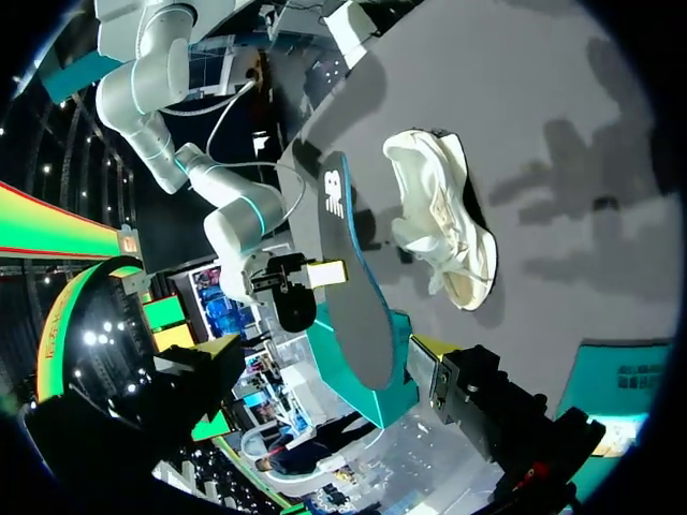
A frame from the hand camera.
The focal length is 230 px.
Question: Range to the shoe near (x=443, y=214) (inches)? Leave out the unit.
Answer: 9.9

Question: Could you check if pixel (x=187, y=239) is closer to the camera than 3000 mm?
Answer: yes

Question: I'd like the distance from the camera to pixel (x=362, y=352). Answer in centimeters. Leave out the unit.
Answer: 22.1

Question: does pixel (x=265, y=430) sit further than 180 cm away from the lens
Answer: yes

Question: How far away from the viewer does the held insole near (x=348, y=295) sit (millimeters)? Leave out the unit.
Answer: 230

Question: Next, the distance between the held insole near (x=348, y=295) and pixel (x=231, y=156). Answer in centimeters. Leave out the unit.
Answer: 242.1

